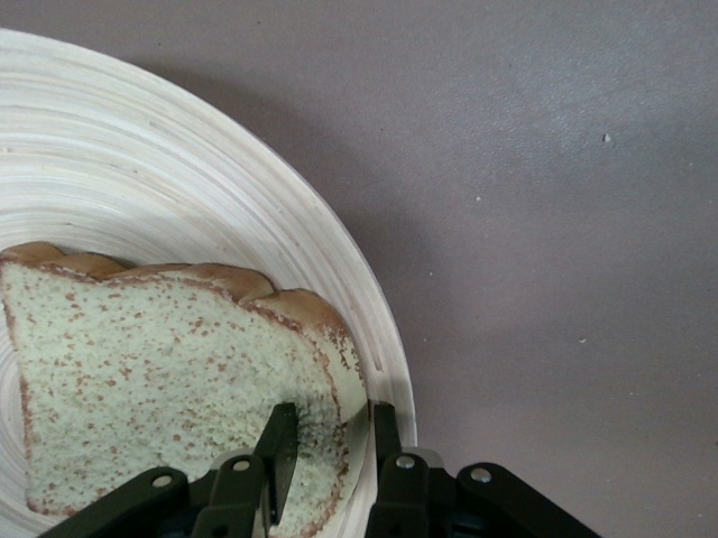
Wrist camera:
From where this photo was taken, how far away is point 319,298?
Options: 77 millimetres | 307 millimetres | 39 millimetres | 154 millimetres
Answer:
154 millimetres
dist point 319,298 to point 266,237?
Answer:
28 millimetres
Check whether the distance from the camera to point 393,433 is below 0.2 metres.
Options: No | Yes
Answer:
Yes
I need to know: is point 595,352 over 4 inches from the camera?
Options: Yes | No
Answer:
Yes
